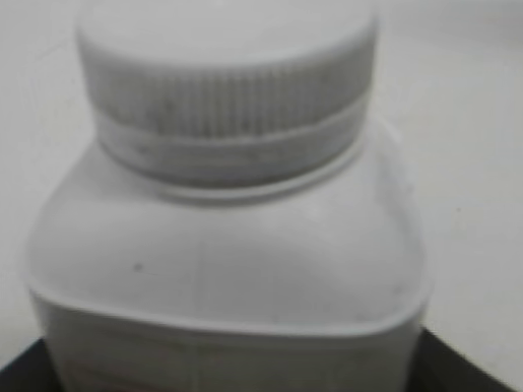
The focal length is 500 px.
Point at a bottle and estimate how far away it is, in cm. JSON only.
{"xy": [168, 236], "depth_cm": 19.5}
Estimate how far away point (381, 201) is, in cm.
21.1
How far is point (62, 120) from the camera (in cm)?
28.6
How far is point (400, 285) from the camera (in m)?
0.17
